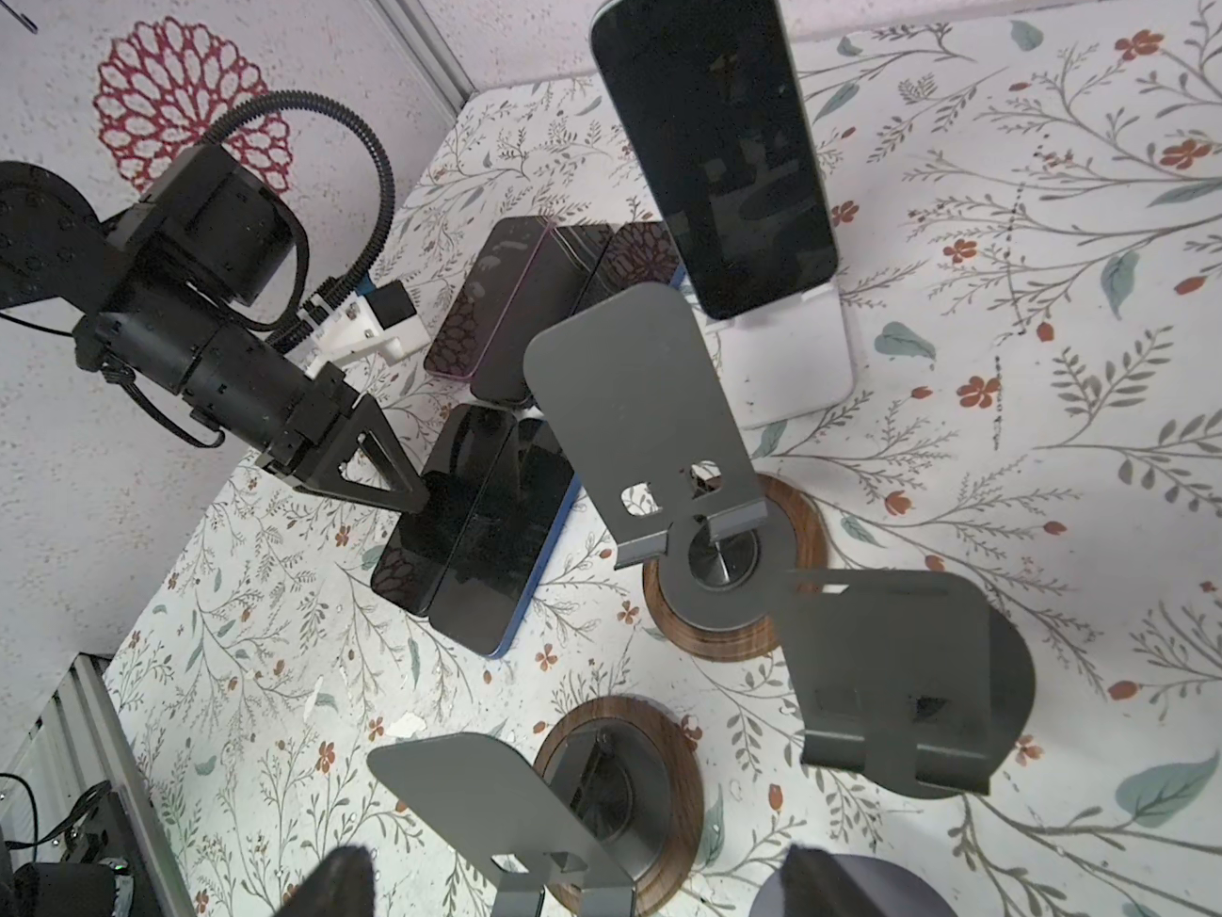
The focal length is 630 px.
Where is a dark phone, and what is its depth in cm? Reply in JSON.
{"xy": [419, 549], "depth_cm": 44.1}
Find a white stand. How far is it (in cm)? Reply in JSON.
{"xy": [783, 345], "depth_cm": 34.4}
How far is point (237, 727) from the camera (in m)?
0.482
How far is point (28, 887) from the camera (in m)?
0.415
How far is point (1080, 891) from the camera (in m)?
0.210
